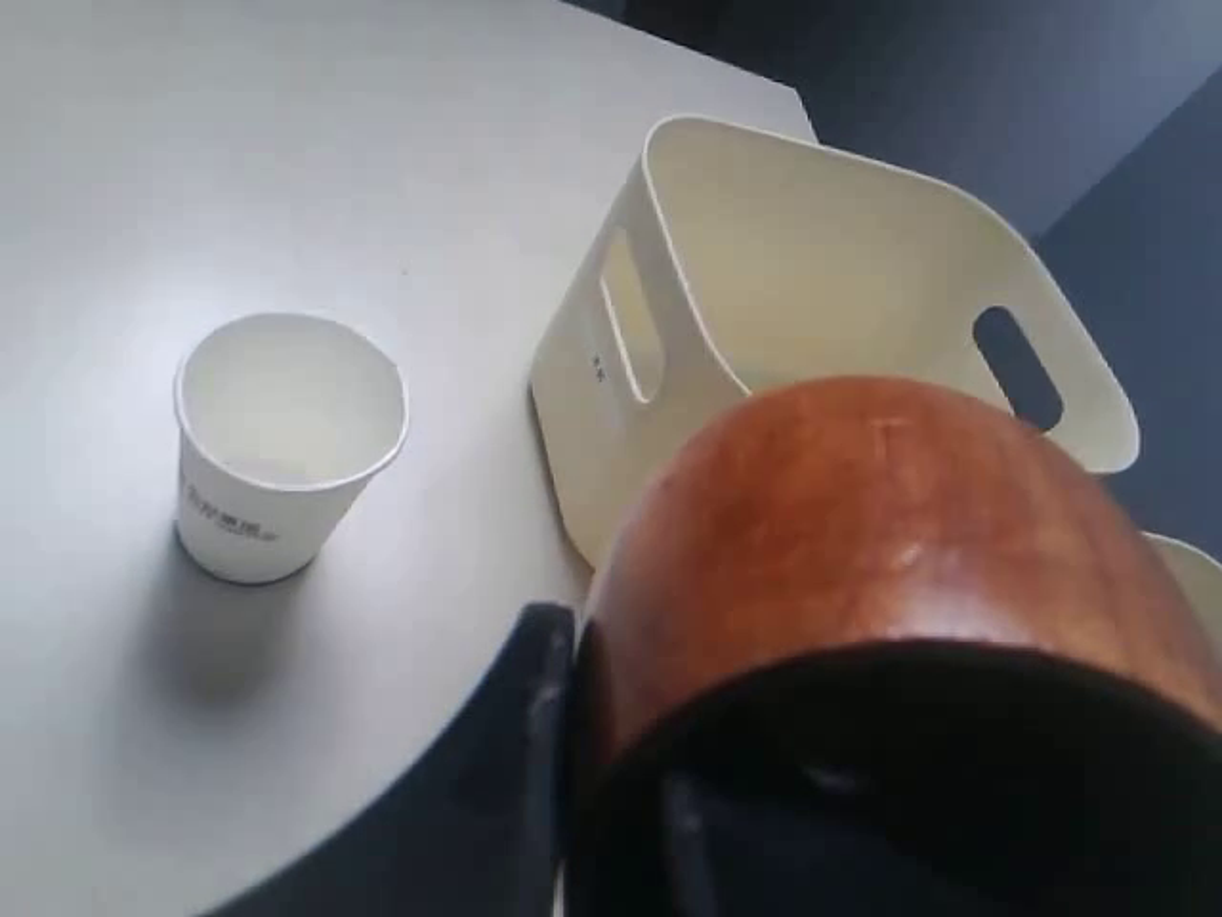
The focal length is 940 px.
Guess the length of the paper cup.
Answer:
Approximately 3.7 inches.
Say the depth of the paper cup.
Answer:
Approximately 13.7 inches.
